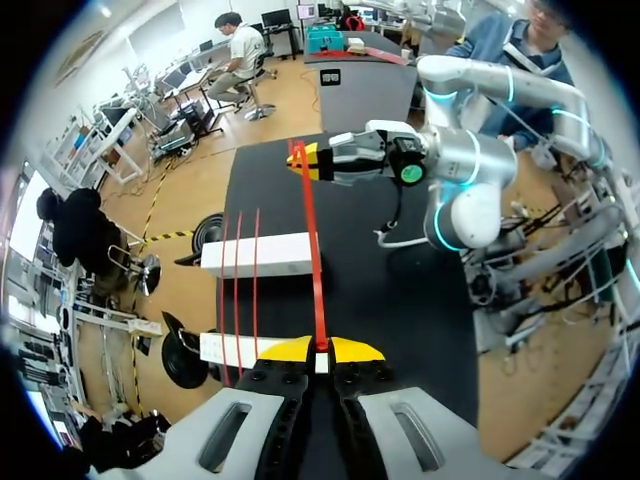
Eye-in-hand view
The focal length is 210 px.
Say the depth of the point at 318,132. Roughly is fine.
Answer:
185 cm
What is the distance between the point at 338,121 and the point at 264,194, measured point to point? Roughly is fine.
Answer:
144 cm
The point at 361,101 further away than the point at 264,194?
Answer:
yes
How far away from the viewer does the point at 338,121 sit? Roughly is fine.
Answer:
166 cm
What's the range from the camera to the point at 164,281? Roughly is fine.
Answer:
137 cm
For this photo, is the point at 176,357 or the point at 305,277 closer to the camera?
Answer:
the point at 305,277
